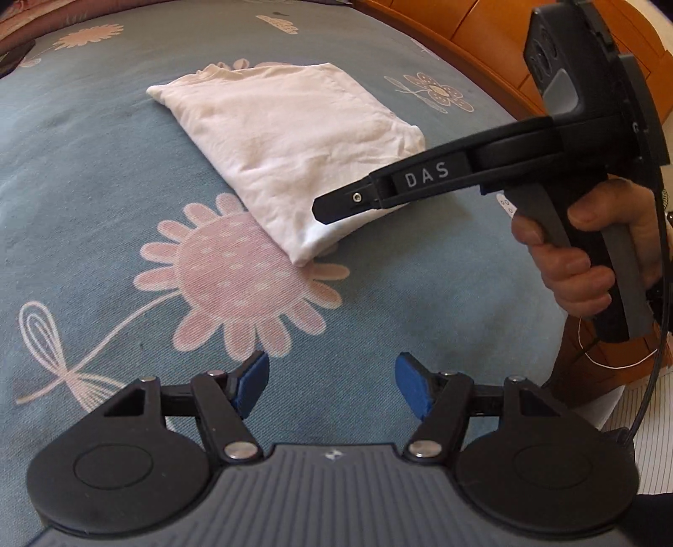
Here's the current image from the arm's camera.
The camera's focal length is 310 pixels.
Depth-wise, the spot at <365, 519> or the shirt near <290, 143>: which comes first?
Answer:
The spot at <365, 519>.
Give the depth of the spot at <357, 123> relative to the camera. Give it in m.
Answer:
0.319m.
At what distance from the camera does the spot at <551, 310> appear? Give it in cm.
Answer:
33.3cm.
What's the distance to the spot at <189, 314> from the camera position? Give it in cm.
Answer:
18.9cm.
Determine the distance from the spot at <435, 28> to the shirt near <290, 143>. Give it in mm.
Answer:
878mm.
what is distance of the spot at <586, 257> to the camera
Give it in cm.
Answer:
12.6cm.
